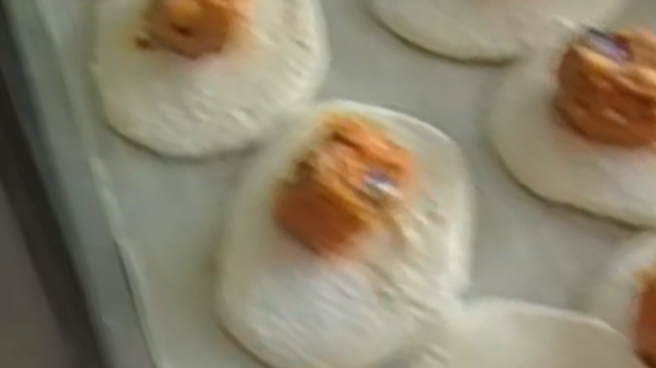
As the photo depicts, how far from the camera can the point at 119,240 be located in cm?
35.8

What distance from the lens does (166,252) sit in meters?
0.356

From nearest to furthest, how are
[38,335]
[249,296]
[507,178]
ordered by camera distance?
[249,296]
[507,178]
[38,335]

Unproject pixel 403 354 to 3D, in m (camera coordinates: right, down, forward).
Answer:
(0.023, 0.052, 0.346)

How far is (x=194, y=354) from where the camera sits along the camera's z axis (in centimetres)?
34.0

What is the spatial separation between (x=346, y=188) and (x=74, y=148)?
0.100m

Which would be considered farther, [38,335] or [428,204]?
[38,335]

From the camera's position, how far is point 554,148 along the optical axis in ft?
1.290

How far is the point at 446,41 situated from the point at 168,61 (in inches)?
4.19

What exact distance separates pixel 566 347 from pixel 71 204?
166 mm

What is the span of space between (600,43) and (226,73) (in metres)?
0.131

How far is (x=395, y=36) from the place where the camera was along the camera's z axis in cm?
42.6

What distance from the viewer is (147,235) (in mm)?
361

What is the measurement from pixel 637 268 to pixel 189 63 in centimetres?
16.6

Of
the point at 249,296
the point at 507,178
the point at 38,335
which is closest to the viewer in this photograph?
the point at 249,296

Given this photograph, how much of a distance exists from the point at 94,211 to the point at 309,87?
0.303 ft

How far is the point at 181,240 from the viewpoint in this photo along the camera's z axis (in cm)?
36.0

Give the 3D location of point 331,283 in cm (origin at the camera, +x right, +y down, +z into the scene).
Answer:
(0.1, 3.2, 35.5)

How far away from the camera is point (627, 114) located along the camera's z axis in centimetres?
38.5

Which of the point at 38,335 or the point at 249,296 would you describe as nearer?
the point at 249,296

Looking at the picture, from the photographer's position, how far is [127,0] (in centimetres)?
41.0

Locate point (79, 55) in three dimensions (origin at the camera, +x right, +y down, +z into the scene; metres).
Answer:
(-0.091, -0.048, 0.398)
